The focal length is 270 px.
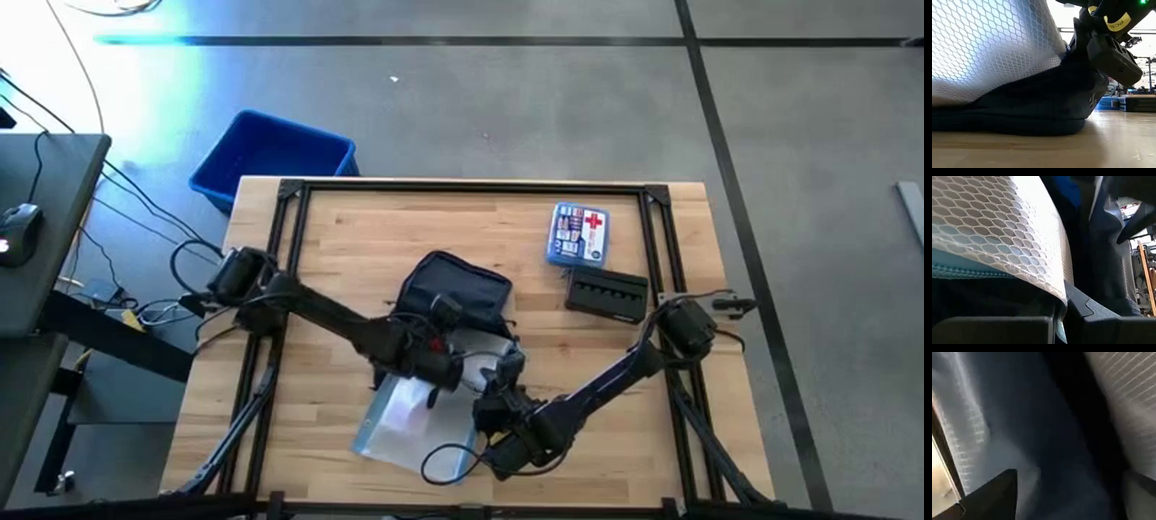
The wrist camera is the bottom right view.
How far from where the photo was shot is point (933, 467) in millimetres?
3357

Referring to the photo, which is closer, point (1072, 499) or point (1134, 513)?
point (1134, 513)

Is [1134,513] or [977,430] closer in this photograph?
[1134,513]

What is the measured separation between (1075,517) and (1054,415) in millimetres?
44

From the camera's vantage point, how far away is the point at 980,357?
0.110m

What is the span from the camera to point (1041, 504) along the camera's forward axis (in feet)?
0.366

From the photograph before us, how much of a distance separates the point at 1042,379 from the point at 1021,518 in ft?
0.195

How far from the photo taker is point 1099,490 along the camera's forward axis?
0.379ft

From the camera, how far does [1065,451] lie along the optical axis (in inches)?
4.58

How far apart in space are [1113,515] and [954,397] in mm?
88

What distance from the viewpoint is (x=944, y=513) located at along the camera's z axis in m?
0.066

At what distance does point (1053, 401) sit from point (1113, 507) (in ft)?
0.174

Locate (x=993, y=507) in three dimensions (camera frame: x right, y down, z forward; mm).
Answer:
(-13, 19, 71)

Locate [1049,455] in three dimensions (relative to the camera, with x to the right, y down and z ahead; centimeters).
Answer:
(0.2, 0.8, 11.4)

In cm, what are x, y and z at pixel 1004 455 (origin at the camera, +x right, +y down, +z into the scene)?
(-1.7, 0.8, 11.4)

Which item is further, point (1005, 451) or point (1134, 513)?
point (1005, 451)

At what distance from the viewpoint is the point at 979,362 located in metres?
0.110

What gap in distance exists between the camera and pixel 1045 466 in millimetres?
112

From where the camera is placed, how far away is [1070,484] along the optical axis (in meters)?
0.115
